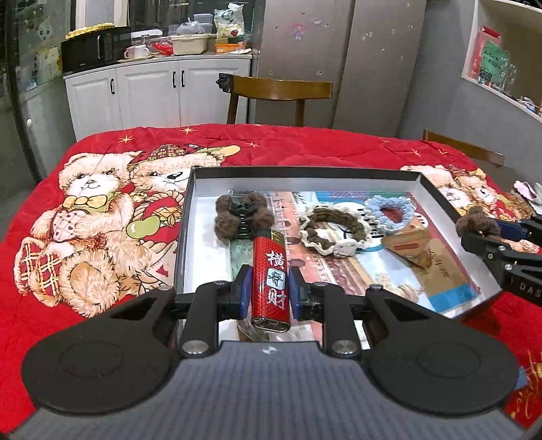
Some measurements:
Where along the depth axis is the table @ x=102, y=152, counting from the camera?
approx. 358 millimetres
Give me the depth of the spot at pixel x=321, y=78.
approx. 1182 millimetres
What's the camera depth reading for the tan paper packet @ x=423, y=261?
approx. 225 millimetres
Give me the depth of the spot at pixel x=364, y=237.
approx. 244 millimetres
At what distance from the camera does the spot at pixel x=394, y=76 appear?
approx. 1188 millimetres
